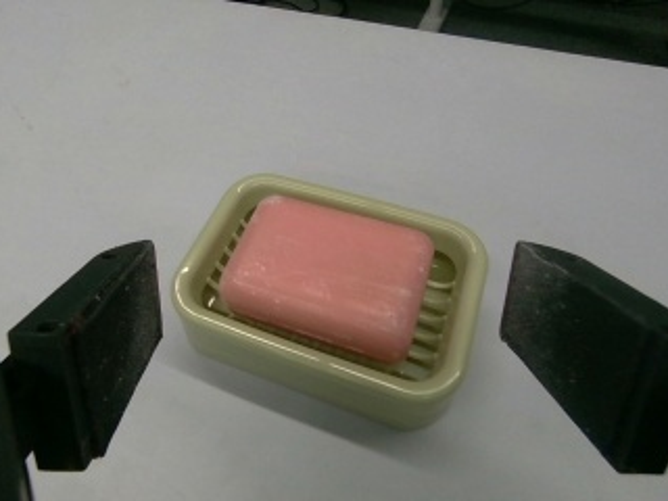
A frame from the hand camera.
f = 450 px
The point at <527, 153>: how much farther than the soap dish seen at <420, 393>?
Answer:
Roughly 111mm.
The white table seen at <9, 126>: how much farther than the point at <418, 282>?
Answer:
Roughly 113mm.
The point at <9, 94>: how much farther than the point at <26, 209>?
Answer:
Roughly 59mm.
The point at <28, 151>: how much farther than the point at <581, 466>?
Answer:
Roughly 94mm.
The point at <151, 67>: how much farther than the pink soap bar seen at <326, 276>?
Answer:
Roughly 149mm.
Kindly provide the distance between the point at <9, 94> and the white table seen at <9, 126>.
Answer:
They're about 37mm apart.
